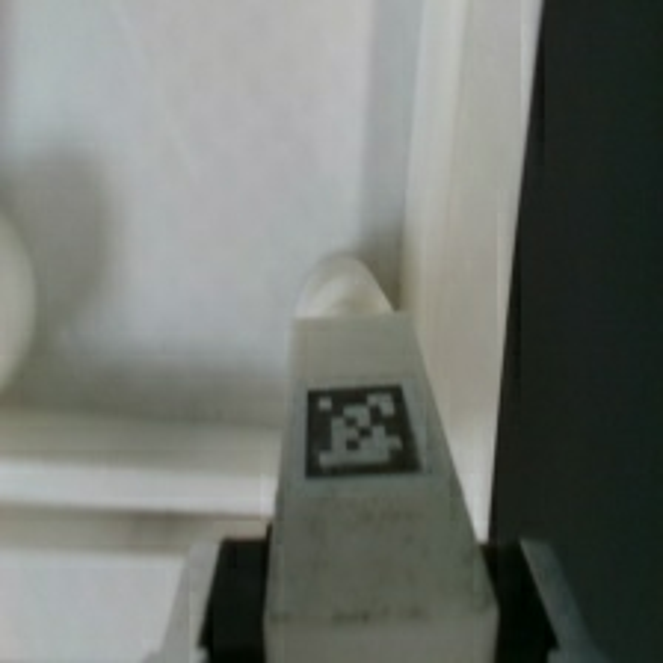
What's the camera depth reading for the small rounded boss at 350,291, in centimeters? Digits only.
13.9

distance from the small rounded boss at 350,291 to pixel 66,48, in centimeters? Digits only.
9.4

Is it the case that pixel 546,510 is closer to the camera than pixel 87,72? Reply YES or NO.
NO

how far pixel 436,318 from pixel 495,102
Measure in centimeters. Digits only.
3.7

